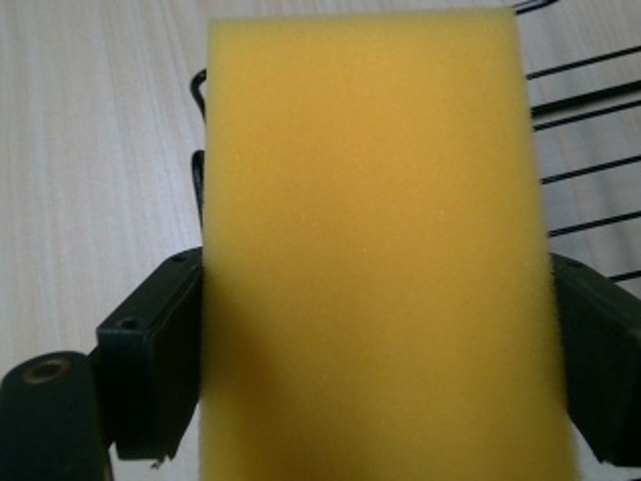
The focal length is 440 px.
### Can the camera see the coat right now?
No.

### Need depth of the point at (43, 195) from the camera. In cm, please. Leave out the unit.
20.3

